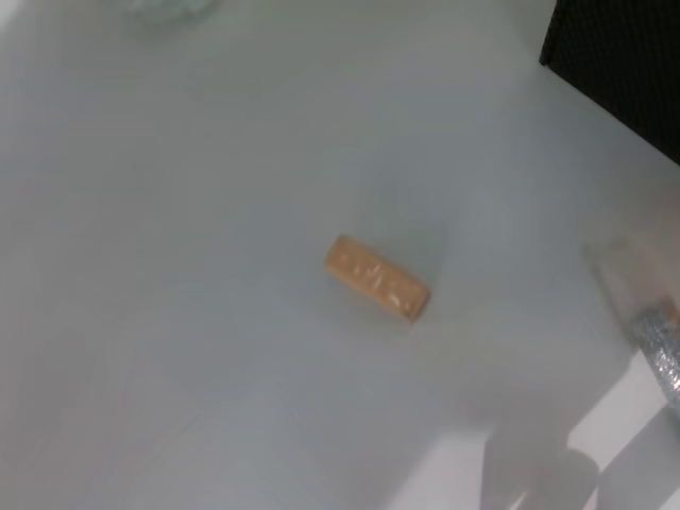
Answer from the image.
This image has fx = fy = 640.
Going sideways from the left border of the picture to the tan eraser @ 377,278, would the path cross the silvery stick @ 659,352's horizontal position?
no
If the photo is rotated 180 degrees, on which side of the tan eraser @ 377,278 does the silvery stick @ 659,352 appear, left or right?
left
If the camera pans right, does the pen holder @ 627,54 leave the frame later or earlier than whatever is at the centre right now?
later
